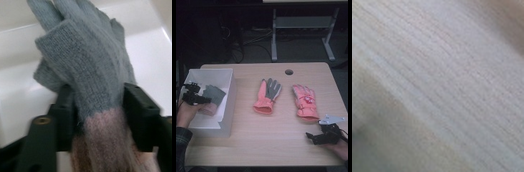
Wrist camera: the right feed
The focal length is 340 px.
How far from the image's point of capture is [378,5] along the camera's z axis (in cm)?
12.4

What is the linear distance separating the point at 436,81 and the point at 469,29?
2.2 cm

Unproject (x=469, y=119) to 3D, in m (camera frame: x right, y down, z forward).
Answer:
(0.010, 0.010, 0.105)

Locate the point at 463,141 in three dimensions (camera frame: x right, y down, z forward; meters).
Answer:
(0.008, 0.016, 0.102)

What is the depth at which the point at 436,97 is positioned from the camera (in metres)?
0.108

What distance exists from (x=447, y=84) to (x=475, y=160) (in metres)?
0.025

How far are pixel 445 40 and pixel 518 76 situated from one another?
2.7 cm

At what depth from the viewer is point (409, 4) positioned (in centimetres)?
12.3

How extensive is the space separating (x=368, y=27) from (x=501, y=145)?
0.197 ft

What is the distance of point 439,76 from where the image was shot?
4.37 inches

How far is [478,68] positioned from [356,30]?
1.76 inches

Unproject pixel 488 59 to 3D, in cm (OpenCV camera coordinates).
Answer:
(1.7, -0.9, 11.2)

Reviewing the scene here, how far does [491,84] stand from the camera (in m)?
0.109

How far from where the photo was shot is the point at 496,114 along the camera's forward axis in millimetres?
105

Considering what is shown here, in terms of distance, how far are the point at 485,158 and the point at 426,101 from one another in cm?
2.5

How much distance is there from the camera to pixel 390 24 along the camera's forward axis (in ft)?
0.394

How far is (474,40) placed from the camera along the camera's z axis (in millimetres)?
116

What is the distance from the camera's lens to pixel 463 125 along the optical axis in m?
0.104
